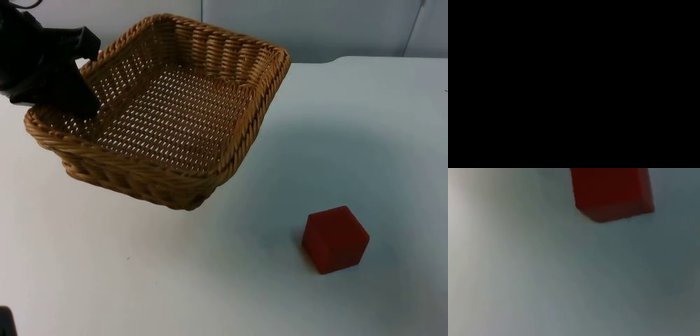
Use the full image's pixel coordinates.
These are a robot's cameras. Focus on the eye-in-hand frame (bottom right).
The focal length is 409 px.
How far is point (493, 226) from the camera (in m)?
0.39
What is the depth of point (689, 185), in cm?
32.0
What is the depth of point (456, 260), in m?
0.40
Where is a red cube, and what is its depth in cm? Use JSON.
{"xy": [610, 176], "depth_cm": 29.2}
